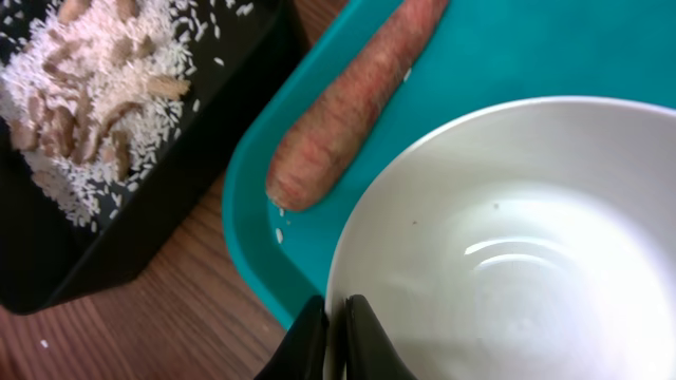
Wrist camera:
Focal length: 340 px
Estimate depth: pixel (538, 195). Don't use digits.
=> Eleven centimetres.
Nearer to camera: pixel (577, 338), or pixel (263, 209)?
=> Pixel (577, 338).
does the camera sit more than 30 centimetres from pixel (144, 212)
=> No.
How far does the camera sit from pixel (211, 40)? Don't use digits.
=> Nineteen centimetres.
What depth does the camera see pixel (70, 311) at? Don't use digits.
=> Nineteen centimetres.
Find the depth of pixel (101, 164). Don't use digits.
=> Twenty centimetres.
What's the straight distance from pixel (101, 164) over to pixel (577, 338)? Don't use digits.
=> Twenty-four centimetres.
